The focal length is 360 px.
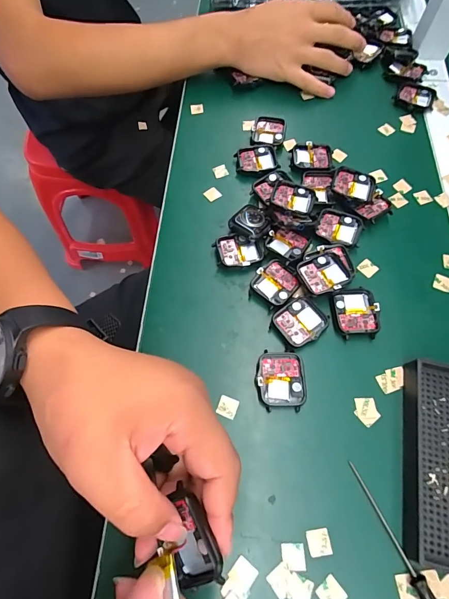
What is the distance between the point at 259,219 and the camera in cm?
35.8

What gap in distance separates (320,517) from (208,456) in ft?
0.461

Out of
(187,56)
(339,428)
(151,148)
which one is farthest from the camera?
(151,148)

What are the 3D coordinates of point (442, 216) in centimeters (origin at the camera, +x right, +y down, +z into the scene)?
(22.6, -8.8, 37.9)

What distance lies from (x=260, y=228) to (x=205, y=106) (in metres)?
0.208

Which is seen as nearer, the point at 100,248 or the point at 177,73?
the point at 177,73

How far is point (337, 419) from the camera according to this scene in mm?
297

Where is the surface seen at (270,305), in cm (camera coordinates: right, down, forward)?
(4.1, 0.5, 32.9)

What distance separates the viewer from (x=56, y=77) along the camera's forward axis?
413 mm

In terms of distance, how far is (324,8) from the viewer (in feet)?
1.336

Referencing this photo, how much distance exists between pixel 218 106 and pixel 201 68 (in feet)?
0.171

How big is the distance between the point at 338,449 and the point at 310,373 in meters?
0.060

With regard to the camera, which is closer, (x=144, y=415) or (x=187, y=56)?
(x=144, y=415)

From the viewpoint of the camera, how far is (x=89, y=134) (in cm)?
62.3

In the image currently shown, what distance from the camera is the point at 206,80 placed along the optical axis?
1.473 feet

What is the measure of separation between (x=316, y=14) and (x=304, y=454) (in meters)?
0.471

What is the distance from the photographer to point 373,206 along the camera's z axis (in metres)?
0.368

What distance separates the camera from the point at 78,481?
176 mm

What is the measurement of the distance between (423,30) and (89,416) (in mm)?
586

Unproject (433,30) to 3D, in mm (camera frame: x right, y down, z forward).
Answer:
(261, -335, 439)

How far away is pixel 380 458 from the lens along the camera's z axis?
287mm

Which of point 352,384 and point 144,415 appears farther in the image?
point 352,384

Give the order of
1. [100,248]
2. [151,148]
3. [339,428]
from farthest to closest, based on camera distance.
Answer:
1. [100,248]
2. [151,148]
3. [339,428]
